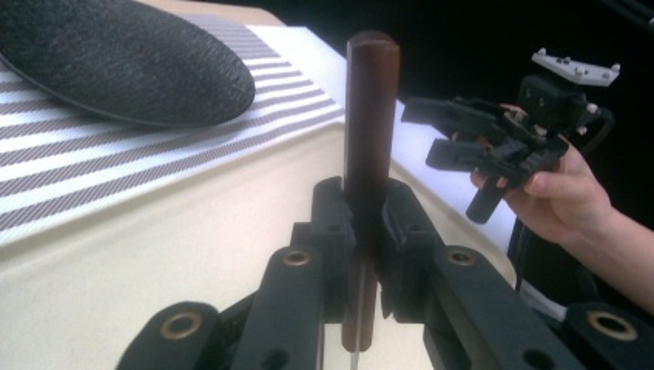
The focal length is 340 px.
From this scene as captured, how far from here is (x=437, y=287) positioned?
0.217 feet

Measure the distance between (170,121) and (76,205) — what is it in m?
0.092

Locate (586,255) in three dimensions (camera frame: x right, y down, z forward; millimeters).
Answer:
(255, 69, 323)

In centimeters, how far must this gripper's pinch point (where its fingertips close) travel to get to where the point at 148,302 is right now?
14.1

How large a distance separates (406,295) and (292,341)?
35 millimetres

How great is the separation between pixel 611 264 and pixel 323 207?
365 mm

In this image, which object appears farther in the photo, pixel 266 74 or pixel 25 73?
pixel 266 74

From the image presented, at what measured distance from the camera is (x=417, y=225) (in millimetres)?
77

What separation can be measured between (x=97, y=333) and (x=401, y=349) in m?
0.188

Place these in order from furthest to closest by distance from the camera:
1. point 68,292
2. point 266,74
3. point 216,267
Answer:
point 266,74 → point 216,267 → point 68,292

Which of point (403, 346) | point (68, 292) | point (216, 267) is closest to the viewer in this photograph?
point (68, 292)

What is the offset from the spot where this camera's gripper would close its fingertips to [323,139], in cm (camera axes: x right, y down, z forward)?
(-1.3, -5.8, 26.8)

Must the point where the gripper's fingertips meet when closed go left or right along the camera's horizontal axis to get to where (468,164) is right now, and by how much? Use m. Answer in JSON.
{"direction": "right", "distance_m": 0.096}

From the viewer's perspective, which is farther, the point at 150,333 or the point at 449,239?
the point at 449,239

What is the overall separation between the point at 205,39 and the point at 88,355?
1.094 feet

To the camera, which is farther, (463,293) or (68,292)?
(68,292)

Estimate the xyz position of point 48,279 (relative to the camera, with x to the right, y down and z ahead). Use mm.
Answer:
(-140, 48, 167)

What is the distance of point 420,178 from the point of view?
1.421 ft

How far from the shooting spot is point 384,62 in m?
0.073

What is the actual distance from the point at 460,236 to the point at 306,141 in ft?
0.665

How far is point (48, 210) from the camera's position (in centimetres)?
19.2

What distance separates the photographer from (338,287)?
0.242 ft

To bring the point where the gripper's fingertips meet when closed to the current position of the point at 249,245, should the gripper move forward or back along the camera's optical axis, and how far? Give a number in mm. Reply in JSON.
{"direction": "forward", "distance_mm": 125}

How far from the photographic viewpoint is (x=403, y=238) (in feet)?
0.239

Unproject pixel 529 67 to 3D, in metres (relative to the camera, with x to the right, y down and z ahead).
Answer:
(0.508, -0.292, 0.824)

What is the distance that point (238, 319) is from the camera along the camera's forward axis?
0.208 ft

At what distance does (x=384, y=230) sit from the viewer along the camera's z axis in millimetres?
82
